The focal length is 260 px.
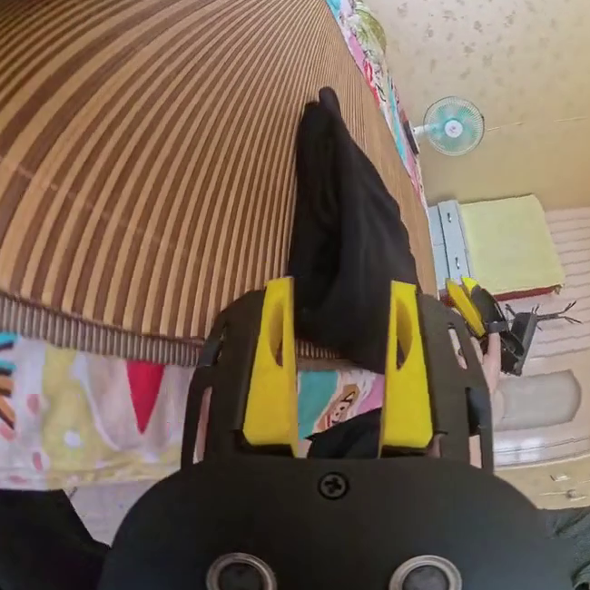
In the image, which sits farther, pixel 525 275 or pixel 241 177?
pixel 525 275

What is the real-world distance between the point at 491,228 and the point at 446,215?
0.566 meters

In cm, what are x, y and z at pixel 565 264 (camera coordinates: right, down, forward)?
(322.4, -35.0, 193.3)

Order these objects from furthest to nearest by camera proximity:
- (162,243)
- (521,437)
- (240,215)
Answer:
(521,437)
(240,215)
(162,243)

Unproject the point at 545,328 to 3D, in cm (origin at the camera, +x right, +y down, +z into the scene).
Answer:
(279.3, 41.8, 197.1)

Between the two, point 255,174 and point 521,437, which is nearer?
point 255,174

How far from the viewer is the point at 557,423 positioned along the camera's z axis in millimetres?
1633

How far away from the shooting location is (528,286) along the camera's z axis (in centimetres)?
194.2

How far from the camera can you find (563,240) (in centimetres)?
198.7

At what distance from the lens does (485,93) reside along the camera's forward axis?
3.960ft

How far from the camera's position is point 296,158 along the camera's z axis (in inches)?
11.26

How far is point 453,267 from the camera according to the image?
7.542 feet

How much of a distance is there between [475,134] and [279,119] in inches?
72.44

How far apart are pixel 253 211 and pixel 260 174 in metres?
0.042

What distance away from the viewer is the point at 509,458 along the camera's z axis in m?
1.861

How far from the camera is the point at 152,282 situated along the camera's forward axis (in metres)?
0.138

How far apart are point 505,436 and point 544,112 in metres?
3.372

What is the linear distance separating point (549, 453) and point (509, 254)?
7.931 ft

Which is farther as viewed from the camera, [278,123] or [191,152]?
[278,123]

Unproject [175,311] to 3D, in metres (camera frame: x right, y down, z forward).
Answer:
(-0.073, 0.010, 0.150)

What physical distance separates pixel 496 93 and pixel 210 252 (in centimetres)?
240.2

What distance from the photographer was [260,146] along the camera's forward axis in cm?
23.2

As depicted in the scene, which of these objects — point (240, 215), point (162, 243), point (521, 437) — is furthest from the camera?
point (521, 437)
